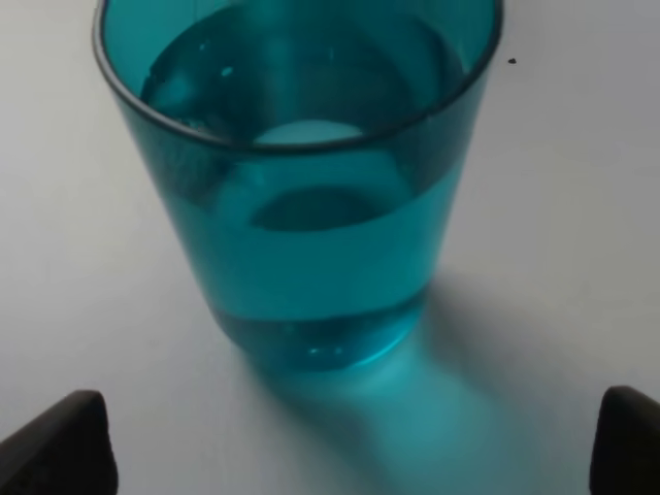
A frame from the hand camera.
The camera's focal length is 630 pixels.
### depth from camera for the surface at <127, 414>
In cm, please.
I'd say 17.0 cm.

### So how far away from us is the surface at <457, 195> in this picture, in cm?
Maybe 20.9 cm.

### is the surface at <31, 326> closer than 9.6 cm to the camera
Nope.

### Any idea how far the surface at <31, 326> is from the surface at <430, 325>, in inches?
Close to 4.6 in.

